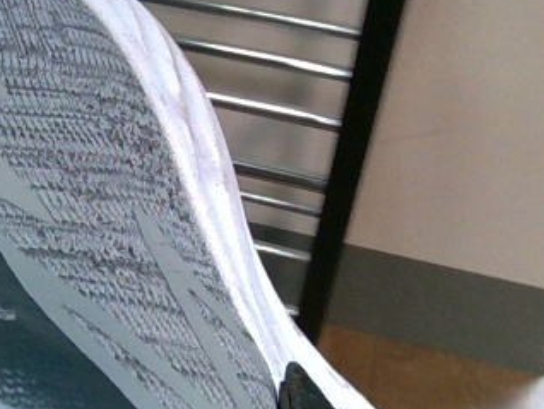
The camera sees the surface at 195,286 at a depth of nine centimetres.
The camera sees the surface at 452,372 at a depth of seventy-three centimetres.
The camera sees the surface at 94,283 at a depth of eight centimetres.
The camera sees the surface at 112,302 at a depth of eight centimetres.
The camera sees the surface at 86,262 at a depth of eight centimetres.
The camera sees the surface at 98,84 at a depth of twelve centimetres.
